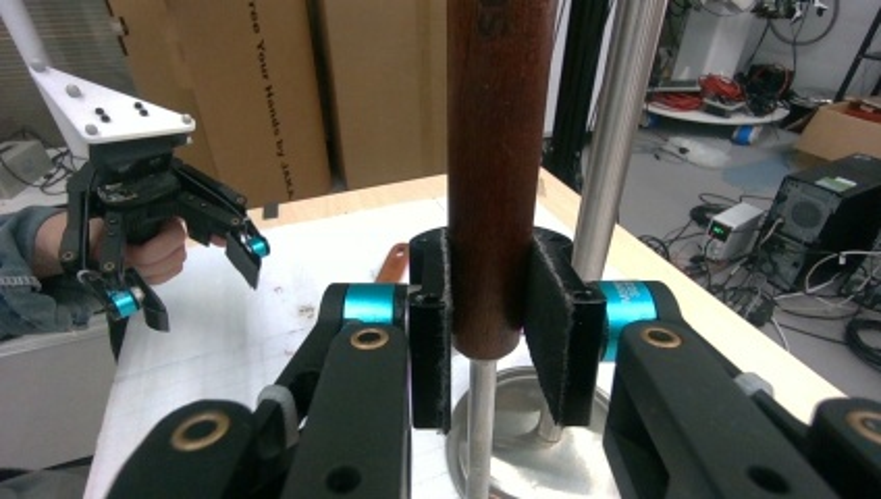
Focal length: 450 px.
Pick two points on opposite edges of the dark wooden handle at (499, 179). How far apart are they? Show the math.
True size ≈ 1.7 cm
Opposite edges: (449, 179), (537, 179)
Apparent size = 537 - 449 = 88 px
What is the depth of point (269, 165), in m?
1.557
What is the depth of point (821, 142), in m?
2.194
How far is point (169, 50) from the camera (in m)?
1.139
